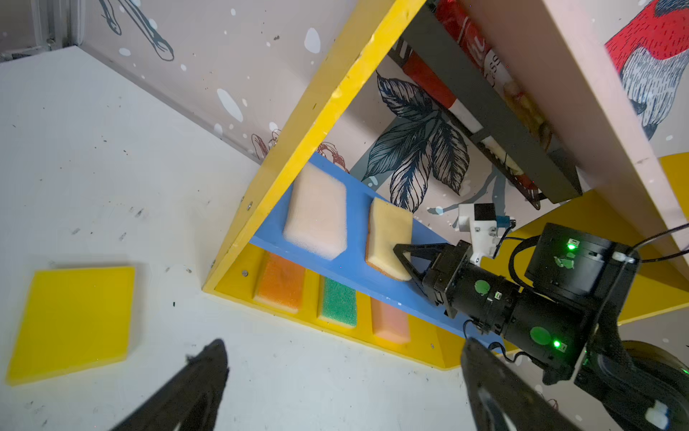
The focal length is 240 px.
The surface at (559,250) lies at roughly 23.3 cm from the camera.
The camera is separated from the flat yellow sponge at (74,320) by 22.6 cm.
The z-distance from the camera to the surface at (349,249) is 32.7 cm.
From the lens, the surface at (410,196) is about 61.4 cm away.
